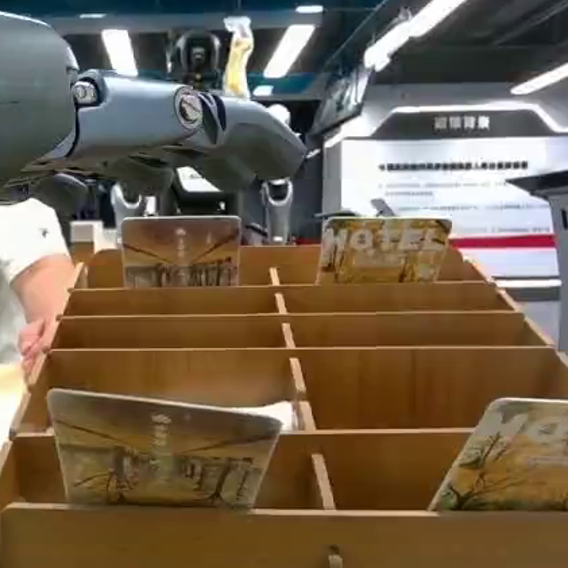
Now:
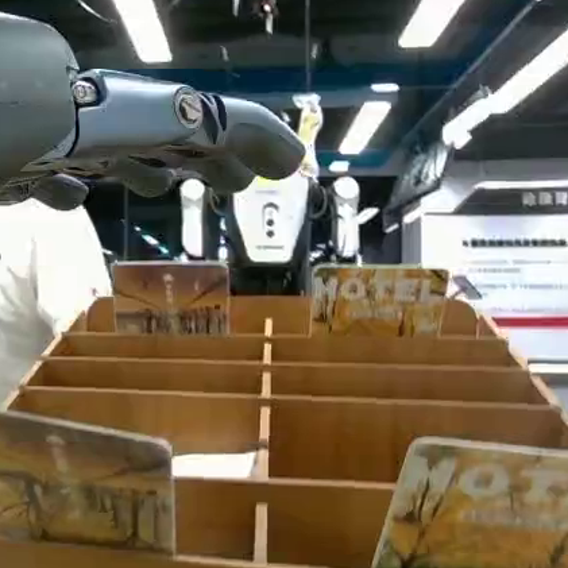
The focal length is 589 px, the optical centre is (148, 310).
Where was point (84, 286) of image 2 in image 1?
[32, 225]
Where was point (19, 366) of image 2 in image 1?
out of view
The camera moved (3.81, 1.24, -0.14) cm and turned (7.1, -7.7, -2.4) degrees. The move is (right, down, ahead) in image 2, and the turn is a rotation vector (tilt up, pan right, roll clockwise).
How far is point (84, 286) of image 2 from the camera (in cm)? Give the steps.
Match in image 1: (32, 225)
Lens distortion: small
Corrected for the turn = (32, 225) rotated by (-7.1, 7.7, 2.4) degrees = (115, 296)
Parallax in x = 115 − 84 = 31 px
Pixels from centre = 115 − 148 = -33 px
Depth = (focal length × move right − pixels from centre × move ahead) / parallax = (589 × 3.81 − (-33) × (-0.14)) / 31 = (2244.09 − 4.62) / 31 = 2239.47 / 31 = 72.2 cm
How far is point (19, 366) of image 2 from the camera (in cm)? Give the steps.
Match in image 1: out of view, so can't triangulate
Estimated depth ≈ 76.6 cm
